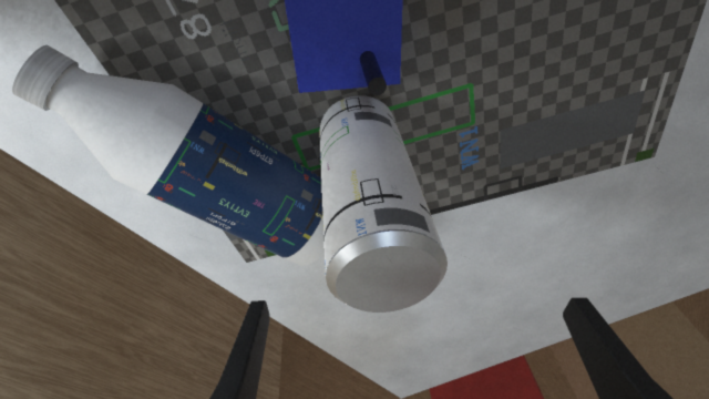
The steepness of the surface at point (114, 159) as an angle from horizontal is 28 deg.
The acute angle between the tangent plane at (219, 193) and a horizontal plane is 17 deg.
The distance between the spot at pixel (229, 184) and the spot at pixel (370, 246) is 0.104 m.
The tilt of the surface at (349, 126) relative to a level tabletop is 90 deg.
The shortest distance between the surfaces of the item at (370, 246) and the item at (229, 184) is 0.009 m.
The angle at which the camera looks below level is 50 deg.
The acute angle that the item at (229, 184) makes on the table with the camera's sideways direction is 42 deg.
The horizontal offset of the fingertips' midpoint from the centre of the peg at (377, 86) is 0.039 m.
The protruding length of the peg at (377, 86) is 0.040 m.
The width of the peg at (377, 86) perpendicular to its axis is 0.009 m.
